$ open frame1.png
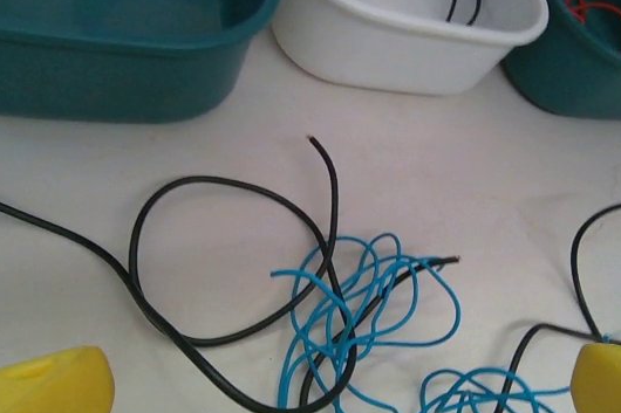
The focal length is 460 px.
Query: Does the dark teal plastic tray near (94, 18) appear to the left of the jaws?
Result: Yes.
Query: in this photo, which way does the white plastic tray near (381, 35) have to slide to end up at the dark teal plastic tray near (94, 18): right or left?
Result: left
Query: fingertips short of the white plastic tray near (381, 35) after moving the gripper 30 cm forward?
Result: No.
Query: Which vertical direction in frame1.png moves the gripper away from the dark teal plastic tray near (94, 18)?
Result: down
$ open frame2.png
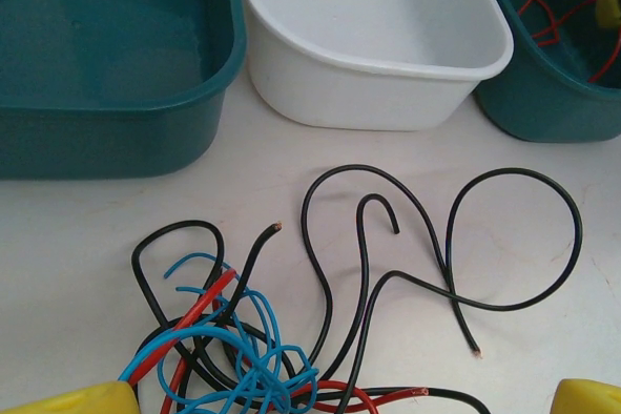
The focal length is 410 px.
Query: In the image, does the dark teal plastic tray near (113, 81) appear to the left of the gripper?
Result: Yes.
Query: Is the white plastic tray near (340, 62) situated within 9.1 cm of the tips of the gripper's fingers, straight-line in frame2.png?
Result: No.
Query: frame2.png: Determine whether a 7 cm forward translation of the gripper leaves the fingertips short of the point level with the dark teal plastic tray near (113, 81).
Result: Yes.
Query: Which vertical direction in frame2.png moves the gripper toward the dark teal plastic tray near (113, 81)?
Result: up
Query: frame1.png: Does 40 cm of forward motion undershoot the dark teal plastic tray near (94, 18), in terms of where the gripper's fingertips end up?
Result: No.
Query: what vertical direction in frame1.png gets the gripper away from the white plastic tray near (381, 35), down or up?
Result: down
